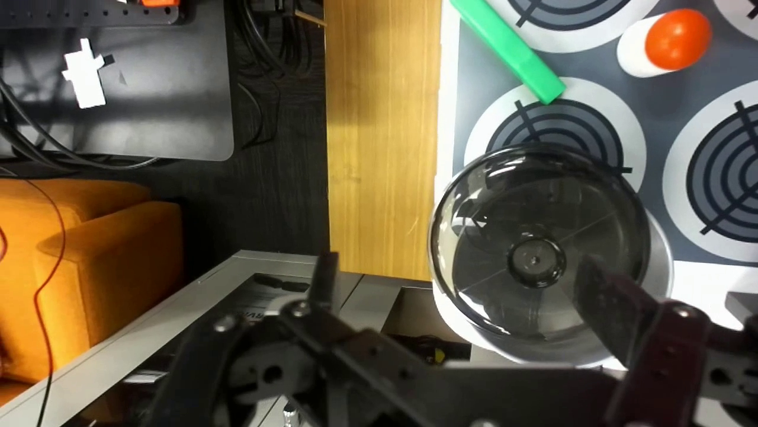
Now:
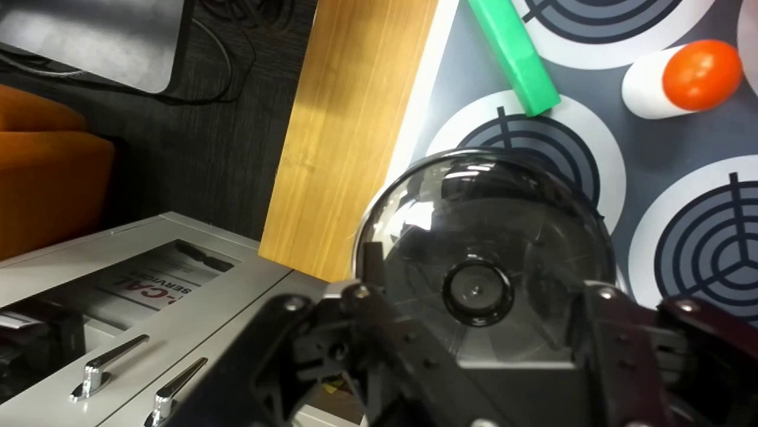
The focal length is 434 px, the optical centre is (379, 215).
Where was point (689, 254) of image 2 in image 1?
[717, 180]
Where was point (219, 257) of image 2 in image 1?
[294, 279]
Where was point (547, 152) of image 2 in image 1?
[567, 127]
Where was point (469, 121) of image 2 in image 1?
[494, 119]
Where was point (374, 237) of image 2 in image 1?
[443, 235]
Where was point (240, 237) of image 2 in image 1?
[308, 257]
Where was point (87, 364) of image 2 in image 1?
hidden
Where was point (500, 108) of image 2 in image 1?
[517, 102]
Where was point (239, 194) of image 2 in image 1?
[296, 218]
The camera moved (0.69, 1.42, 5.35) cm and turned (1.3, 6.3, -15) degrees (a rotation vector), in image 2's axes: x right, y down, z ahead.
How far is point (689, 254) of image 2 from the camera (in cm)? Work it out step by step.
In image 1: (717, 180)
Lens distortion: small
Without the rotation = (717, 180) rotated by (-1.3, -6.3, 15) degrees = (643, 268)
Shift in x = 643 - 689 = -46 px
Pixels from centre = 643 - 379 = 264 px
Depth = (focal length · move right - pixels from centre · move ahead) / shift = (434 · 0.69 - 264 · 5.35) / (-46) = (299.46 - 1412.4) / (-46) = -1112.94 / (-46) = 24.2 cm
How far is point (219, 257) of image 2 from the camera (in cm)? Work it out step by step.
In image 1: (294, 279)
Lens distortion: small
Without the rotation = (294, 279) rotated by (-1.3, -6.3, 15) degrees = (228, 260)
Shift in x = 228 - 219 = 9 px, too small to triangulate
Estimated depth ≈ 118.2 cm
